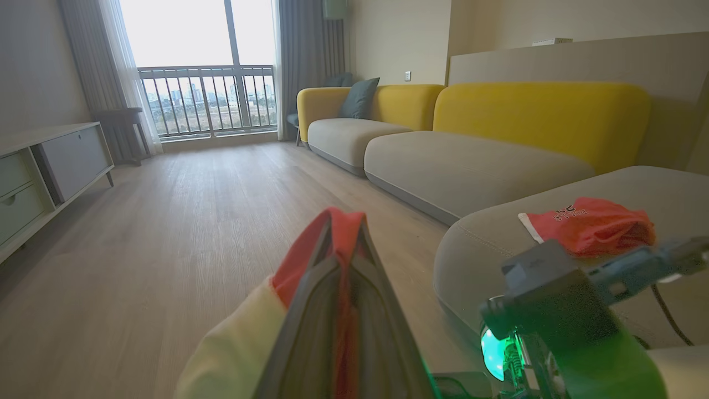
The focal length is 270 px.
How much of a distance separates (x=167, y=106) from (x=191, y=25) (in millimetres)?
1035

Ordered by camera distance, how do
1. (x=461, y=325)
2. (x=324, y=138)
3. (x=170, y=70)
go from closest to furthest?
1. (x=461, y=325)
2. (x=324, y=138)
3. (x=170, y=70)

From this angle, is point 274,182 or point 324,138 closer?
point 274,182

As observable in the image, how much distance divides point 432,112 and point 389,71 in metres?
1.20

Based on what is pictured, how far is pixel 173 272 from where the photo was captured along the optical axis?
1.08 meters

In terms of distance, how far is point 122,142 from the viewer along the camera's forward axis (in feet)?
8.60

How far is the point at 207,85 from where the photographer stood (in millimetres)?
3431

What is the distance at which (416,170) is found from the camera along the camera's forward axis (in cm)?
140.7

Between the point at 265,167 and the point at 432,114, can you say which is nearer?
the point at 432,114

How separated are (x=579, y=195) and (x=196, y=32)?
409.5cm

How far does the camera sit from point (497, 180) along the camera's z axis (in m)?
1.00

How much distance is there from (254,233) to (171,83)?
2.94 m

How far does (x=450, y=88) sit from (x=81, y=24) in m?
3.37

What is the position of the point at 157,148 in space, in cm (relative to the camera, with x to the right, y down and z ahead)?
(-220.9, -49.1, 303.6)

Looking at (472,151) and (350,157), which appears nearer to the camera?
(472,151)

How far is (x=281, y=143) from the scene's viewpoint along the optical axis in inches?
138.79

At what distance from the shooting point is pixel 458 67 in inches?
84.74

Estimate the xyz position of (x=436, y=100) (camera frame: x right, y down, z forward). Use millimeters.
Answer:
(645, -695, 2043)

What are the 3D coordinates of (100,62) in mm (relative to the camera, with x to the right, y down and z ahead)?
(-2401, -1239, 2486)

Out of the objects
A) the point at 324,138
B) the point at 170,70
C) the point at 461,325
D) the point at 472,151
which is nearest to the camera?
the point at 461,325

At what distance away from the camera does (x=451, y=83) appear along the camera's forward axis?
2.26 meters

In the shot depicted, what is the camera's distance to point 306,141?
9.796ft

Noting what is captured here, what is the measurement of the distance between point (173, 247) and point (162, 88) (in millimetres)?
2825
